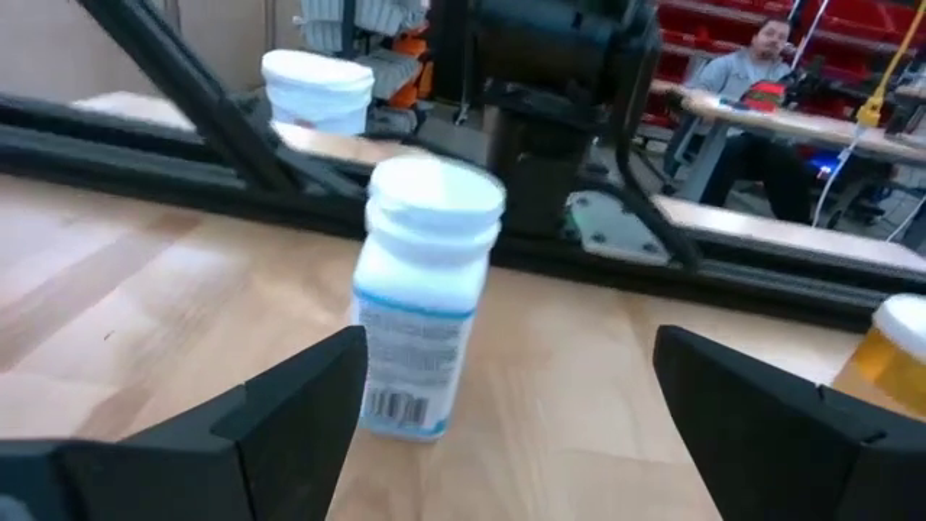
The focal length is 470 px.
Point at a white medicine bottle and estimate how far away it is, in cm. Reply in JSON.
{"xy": [421, 295], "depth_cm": 12.6}
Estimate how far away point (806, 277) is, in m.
0.305
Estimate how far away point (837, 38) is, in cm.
357.8
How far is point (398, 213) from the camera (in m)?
0.121
